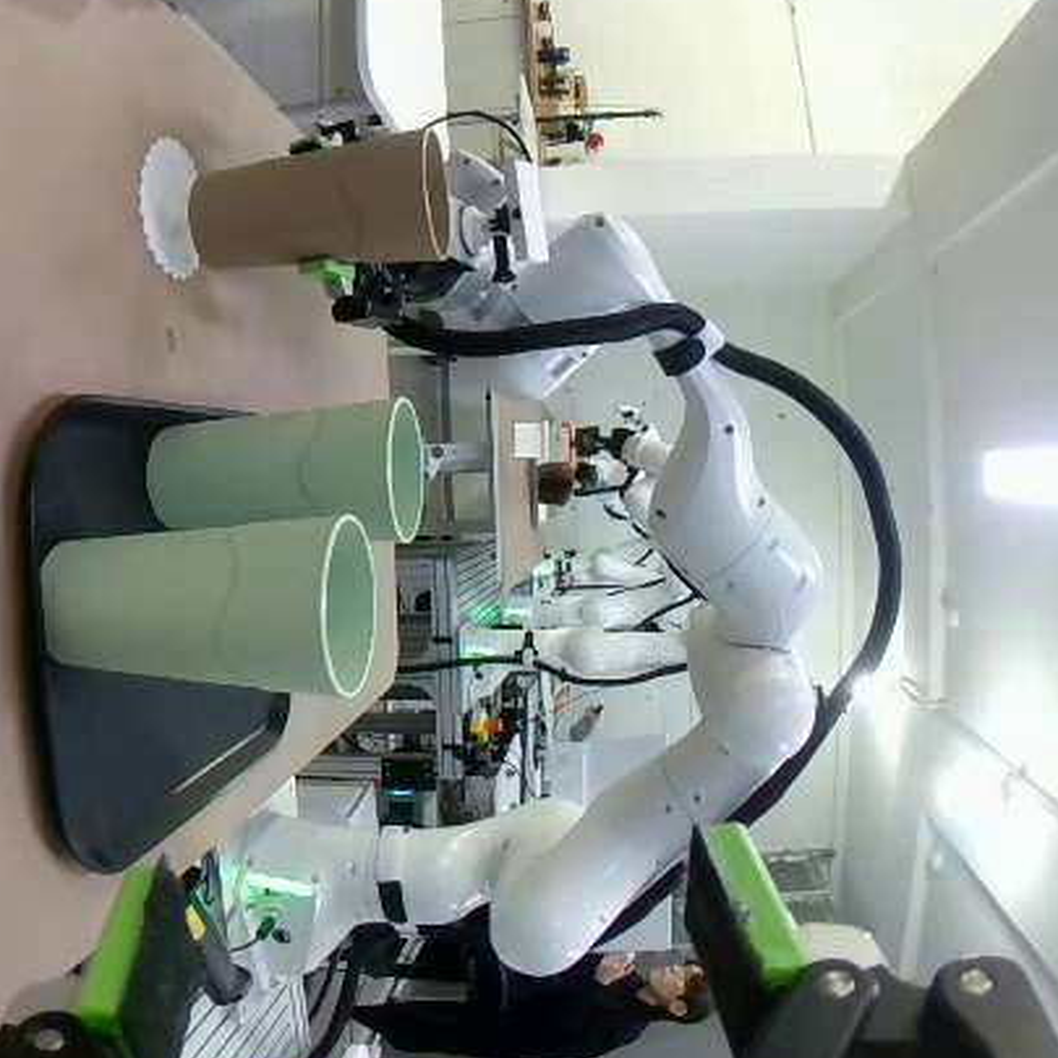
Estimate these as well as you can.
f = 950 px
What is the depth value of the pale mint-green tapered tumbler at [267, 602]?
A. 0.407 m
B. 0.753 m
A
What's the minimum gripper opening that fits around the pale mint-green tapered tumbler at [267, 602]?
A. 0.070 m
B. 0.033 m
A
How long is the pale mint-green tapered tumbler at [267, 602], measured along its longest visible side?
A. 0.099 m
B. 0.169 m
B
